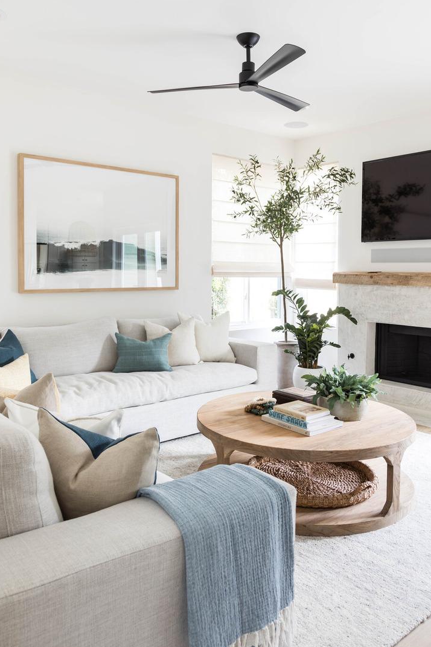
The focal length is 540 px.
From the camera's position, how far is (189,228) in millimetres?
5104

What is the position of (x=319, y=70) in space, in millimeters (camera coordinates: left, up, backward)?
(-736, 1787, -3818)

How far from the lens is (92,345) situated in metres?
3.95

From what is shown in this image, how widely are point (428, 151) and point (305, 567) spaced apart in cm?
382

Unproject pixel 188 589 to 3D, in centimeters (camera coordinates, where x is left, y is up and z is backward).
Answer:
(6, -58, -116)

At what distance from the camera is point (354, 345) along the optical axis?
5.30 m

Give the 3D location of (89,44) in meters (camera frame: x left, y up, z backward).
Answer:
(0.79, 1.76, -3.42)

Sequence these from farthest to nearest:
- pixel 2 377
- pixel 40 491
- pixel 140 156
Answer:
1. pixel 140 156
2. pixel 2 377
3. pixel 40 491

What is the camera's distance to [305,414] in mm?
2601

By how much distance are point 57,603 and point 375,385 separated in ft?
7.23

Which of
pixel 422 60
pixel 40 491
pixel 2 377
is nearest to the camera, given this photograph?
pixel 40 491

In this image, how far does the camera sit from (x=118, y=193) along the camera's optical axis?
4.58 metres

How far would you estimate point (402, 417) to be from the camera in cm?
283

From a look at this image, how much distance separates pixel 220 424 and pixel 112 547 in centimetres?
165

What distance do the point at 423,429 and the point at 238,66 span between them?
9.91 ft

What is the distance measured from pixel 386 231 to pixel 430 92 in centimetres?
125

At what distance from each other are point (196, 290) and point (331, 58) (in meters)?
2.37

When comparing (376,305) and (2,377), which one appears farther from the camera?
(376,305)

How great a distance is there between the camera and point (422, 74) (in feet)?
12.7

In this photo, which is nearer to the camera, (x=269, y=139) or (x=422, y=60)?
(x=422, y=60)

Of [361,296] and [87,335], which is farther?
[361,296]

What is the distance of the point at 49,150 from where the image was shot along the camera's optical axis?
419 centimetres

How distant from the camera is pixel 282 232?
17.8 feet
